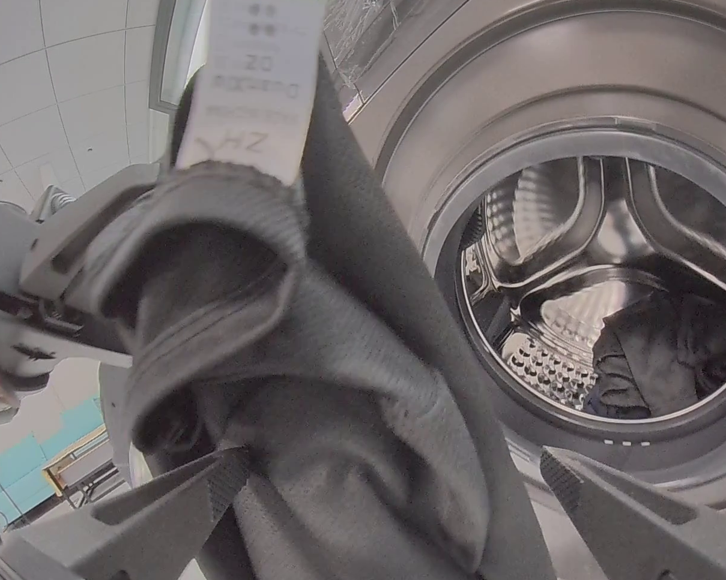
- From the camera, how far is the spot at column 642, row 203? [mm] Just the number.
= 309
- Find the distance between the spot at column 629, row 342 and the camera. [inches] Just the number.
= 10.9
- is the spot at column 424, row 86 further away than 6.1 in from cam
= Yes
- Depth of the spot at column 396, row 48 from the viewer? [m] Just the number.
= 0.194
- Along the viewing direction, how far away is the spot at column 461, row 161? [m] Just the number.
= 0.217
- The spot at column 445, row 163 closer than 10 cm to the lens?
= No
